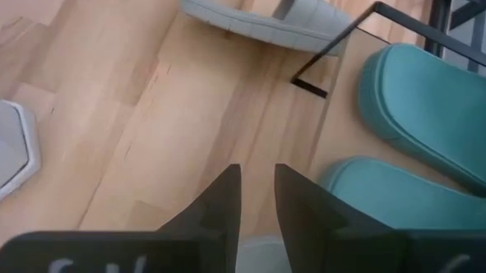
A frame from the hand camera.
Query: Which of the resting grey slide located at column 306, row 22 or the teal slide located at column 430, row 104 could be slid right, as the camera sees it, without getting any closer to the other?
Result: The teal slide
Query: For a loop over y counting up from 0 in top-left-origin pixel coordinates, which is reached first, the resting grey slide located at column 306, row 22 or the teal slide located at column 430, row 104?
Result: The resting grey slide
Query: Which direction in the picture, right or left, would the teal slide located at column 430, row 104 travel if it were pushed directly toward the gripper?
Result: Left
